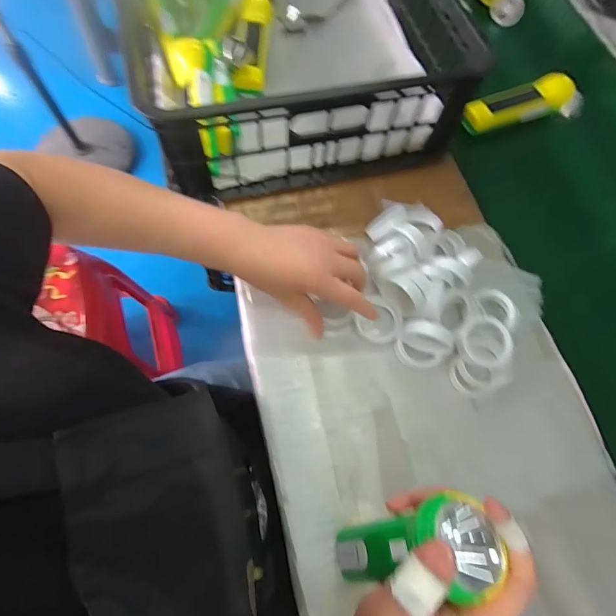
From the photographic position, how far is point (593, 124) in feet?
2.810

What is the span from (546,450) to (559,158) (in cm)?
85.8

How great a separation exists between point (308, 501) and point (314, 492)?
1.0 centimetres

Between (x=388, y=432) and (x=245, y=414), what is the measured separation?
195 mm

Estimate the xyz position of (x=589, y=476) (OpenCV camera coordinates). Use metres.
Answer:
(0.283, 0.169, 0.362)

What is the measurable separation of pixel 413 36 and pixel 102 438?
635 millimetres

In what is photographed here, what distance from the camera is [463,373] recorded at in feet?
1.287

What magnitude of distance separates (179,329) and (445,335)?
97.7 cm

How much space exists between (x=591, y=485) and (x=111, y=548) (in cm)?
42.2

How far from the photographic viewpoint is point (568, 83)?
0.560 meters

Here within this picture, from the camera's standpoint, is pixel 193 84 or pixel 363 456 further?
pixel 193 84

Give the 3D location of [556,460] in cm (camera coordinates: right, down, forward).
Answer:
(25.1, 15.3, 36.5)

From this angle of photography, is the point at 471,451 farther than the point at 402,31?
No

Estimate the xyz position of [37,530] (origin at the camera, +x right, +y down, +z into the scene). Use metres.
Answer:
(-0.117, 0.096, 0.158)

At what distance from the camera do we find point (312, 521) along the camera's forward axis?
0.336m

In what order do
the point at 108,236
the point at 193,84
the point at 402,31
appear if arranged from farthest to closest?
the point at 402,31
the point at 193,84
the point at 108,236

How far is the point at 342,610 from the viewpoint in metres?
0.314

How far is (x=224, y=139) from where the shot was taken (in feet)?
1.483

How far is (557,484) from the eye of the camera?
0.354m

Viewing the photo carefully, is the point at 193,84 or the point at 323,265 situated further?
the point at 193,84

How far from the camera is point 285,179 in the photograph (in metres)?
0.479

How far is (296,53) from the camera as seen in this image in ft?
1.927

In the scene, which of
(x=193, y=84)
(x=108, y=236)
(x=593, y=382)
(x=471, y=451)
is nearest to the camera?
(x=108, y=236)
